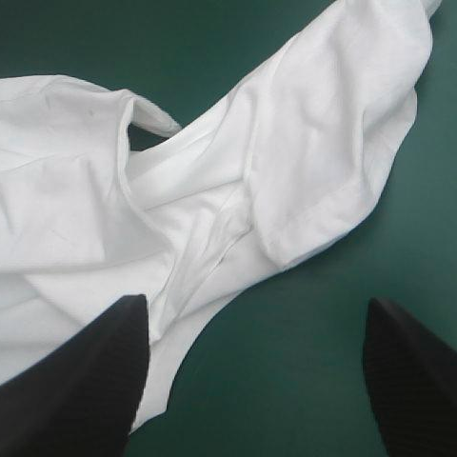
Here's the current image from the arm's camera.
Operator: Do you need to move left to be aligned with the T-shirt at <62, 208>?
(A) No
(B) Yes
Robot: B
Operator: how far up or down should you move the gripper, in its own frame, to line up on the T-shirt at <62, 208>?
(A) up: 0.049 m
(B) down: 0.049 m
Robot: B
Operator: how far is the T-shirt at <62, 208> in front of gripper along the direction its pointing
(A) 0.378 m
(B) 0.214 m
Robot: B
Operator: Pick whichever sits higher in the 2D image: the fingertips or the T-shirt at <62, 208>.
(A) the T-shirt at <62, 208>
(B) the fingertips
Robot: A
